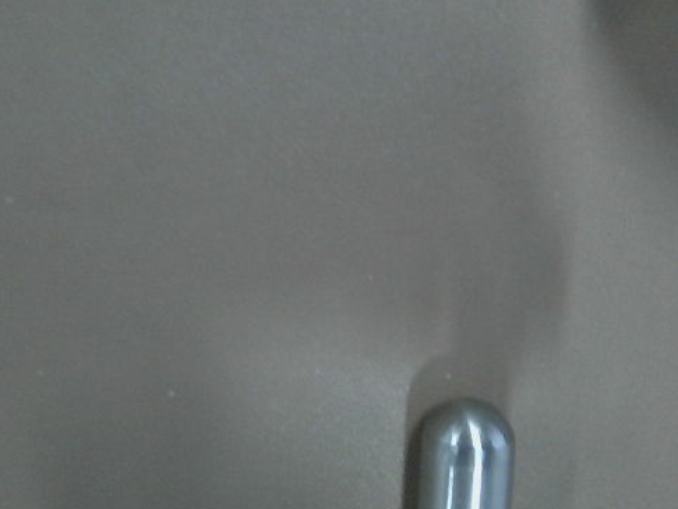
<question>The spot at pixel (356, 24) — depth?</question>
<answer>16.1 cm</answer>
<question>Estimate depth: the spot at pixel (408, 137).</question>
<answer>16.7 cm</answer>
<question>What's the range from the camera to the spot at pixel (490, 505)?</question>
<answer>17.5 cm</answer>
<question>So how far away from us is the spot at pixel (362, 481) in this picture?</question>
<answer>18.2 cm</answer>
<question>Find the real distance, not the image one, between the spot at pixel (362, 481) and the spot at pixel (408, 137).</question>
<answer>9.7 cm</answer>
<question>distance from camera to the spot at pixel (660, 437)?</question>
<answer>18.8 cm</answer>
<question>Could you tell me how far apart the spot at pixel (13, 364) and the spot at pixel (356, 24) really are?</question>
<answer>12.4 cm</answer>
